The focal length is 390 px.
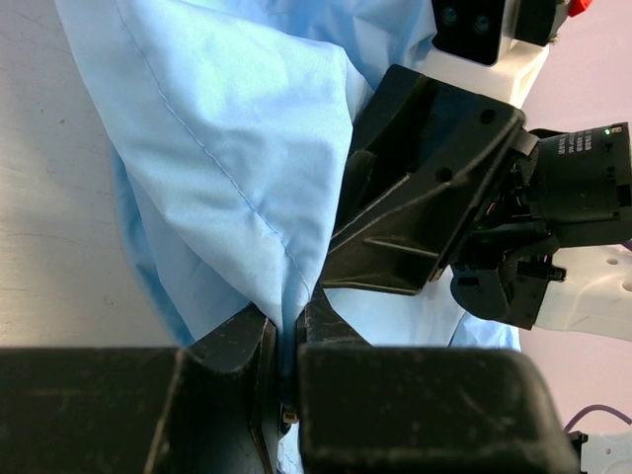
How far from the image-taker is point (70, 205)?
145 mm

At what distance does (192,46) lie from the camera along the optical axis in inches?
4.03

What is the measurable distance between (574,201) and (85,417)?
0.243 meters

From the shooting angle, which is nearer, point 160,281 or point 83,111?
point 83,111

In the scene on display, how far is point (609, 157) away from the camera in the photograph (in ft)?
0.639

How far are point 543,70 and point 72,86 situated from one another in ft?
2.899

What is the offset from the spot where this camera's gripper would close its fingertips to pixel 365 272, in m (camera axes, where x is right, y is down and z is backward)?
(0.032, -0.002, -0.031)

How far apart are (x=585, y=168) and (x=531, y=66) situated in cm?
6.1

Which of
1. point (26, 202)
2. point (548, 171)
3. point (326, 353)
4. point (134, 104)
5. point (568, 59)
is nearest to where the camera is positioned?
point (326, 353)

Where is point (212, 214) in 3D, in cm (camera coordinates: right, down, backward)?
(-2.6, -0.7, -10.6)

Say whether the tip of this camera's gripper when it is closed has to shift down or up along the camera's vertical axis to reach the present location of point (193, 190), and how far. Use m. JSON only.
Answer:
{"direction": "up", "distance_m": 0.031}

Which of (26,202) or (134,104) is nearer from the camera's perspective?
(134,104)

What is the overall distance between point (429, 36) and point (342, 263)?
0.426 ft

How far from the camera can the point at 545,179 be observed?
21.4 centimetres

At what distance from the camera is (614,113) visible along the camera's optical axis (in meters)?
0.690

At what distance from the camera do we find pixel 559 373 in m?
0.708

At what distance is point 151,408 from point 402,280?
175mm

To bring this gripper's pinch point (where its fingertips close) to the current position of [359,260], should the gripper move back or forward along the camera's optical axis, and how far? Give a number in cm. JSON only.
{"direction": "forward", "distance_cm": 2.3}

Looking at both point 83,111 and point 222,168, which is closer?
point 222,168

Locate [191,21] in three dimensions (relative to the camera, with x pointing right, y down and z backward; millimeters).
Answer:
(-32, -59, -103)

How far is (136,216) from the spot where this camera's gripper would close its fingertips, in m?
0.073

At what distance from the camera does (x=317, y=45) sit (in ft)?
0.427

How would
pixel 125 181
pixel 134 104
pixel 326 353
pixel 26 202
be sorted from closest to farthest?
pixel 326 353 → pixel 134 104 → pixel 26 202 → pixel 125 181

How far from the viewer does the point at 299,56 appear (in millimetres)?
124

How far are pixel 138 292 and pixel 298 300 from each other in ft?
0.289

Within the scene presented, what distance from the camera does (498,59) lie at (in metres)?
0.189

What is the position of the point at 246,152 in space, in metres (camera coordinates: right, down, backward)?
(-0.017, -0.024, -0.106)
